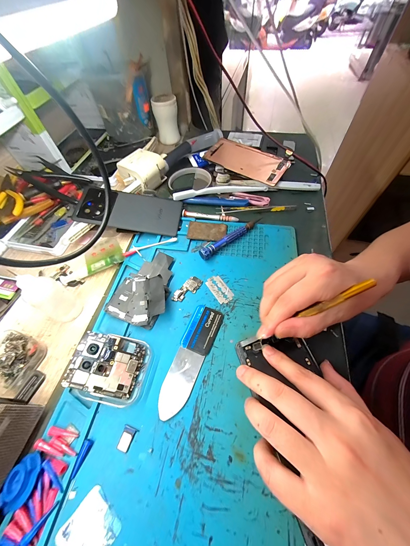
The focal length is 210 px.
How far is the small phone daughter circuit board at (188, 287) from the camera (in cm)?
27.2
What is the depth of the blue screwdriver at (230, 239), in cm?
31.2
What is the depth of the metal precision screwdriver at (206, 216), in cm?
34.1
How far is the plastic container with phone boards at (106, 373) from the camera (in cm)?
21.3
